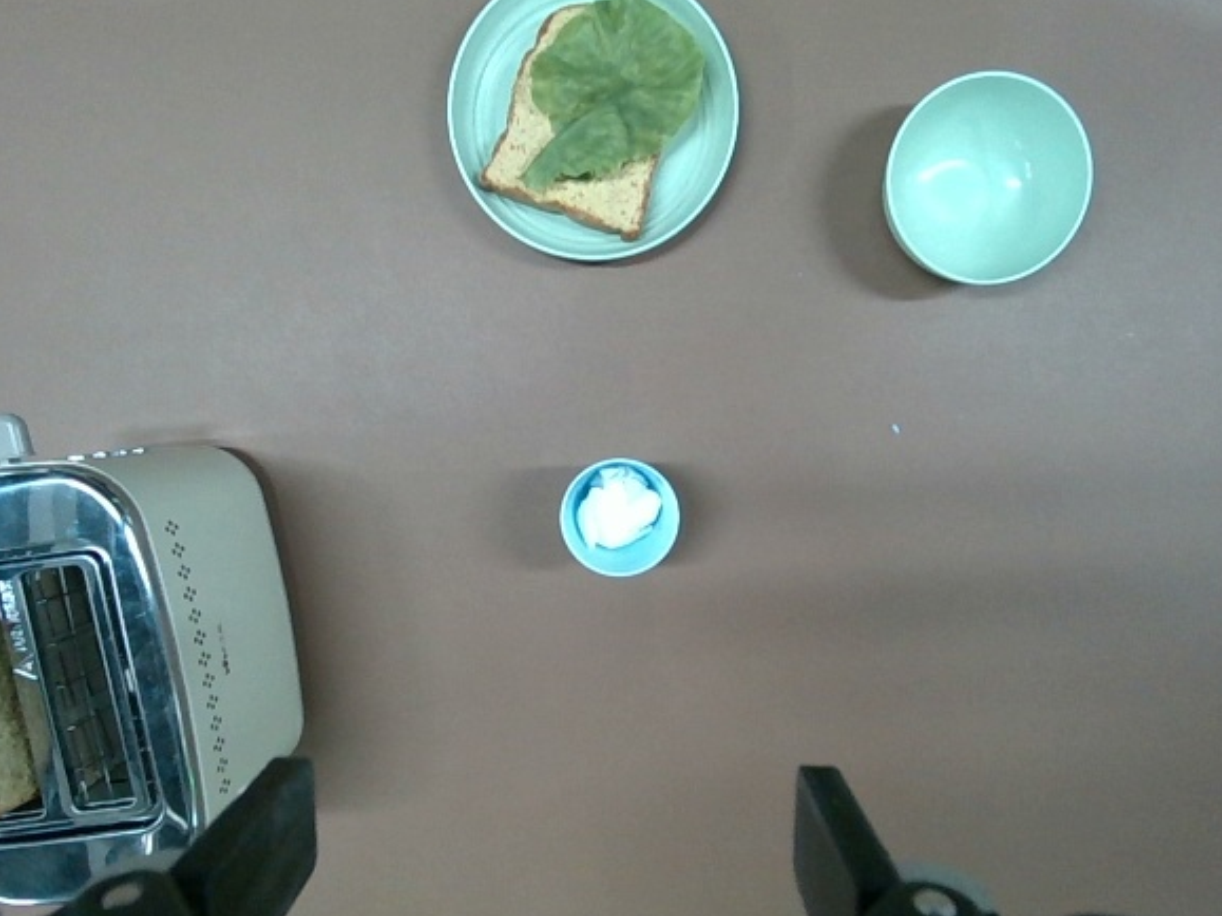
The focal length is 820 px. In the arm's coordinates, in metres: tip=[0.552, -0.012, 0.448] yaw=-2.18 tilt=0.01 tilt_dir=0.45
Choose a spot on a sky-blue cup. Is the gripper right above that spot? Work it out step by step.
Sky-blue cup: pixel (632, 560)
Where the gripper would land: (599, 540)
Error right in the image ≈ 0.022 m
Error up in the image ≈ -0.013 m
Image right, in the arm's axes = (cos(yaw), sin(yaw)) = (cos(-2.18), sin(-2.18)) = (-0.572, -0.820)
Image up, in the arm's axes = (-sin(yaw), cos(yaw)) = (0.820, -0.572)
Move = error right × image right + error up × image up = 0.022 × (-0.572, -0.820) + (-0.013) × (0.820, -0.572) = (-0.023, -0.011) m
New position = tip + move = (0.552, -0.012) + (-0.023, -0.011) = (0.529, -0.023) m
Length of the move = √((-0.023)² + (-0.011)²) = 0.025 m
Lined up (within 0.02 m)? 0.025 ≥ 0.02, so no
